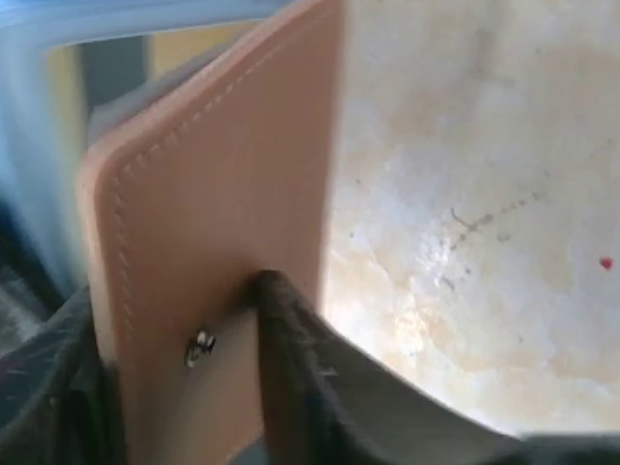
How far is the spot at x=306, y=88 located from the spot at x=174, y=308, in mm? 52 mm
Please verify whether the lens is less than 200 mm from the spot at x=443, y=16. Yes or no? No
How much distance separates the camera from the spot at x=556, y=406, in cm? 22.0 cm
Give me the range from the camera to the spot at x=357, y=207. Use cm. 26.4 cm
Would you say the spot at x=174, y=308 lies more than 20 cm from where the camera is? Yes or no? No
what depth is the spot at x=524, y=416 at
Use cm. 22.6 cm
